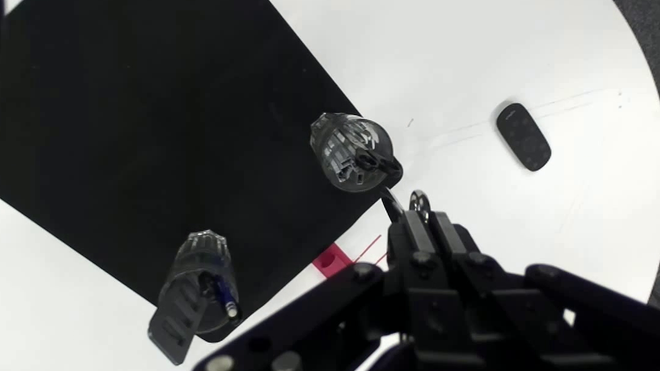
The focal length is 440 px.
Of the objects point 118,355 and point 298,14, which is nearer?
point 298,14

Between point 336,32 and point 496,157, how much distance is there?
29.6 cm

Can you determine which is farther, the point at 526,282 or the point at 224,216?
the point at 224,216

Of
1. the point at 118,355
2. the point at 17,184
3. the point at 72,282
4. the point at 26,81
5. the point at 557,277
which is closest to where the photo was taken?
the point at 557,277

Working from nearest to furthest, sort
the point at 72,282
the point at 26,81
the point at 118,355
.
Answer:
the point at 26,81
the point at 72,282
the point at 118,355

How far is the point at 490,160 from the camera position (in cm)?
63.7

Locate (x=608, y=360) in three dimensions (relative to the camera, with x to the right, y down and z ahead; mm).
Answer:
(53, 33, 81)

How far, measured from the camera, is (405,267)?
12.5 centimetres

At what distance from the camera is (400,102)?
0.58 m

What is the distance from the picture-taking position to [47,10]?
45.9cm

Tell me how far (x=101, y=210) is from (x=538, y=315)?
53.9cm

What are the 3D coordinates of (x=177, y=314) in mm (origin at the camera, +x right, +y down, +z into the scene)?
(-151, 128, 443)

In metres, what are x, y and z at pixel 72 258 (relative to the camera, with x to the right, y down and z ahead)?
(-0.309, 0.088, 0.546)

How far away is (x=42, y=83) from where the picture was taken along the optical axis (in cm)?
47.9

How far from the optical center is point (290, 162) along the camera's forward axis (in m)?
0.57

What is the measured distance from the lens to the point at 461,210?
2.142 feet

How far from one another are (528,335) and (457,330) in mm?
15

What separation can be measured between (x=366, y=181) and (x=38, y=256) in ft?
1.31

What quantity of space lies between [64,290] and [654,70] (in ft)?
6.39

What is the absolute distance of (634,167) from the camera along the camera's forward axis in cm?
70.5

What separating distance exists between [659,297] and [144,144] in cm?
238.6

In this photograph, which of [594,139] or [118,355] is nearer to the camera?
[118,355]

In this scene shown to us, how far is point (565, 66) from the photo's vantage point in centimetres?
61.6
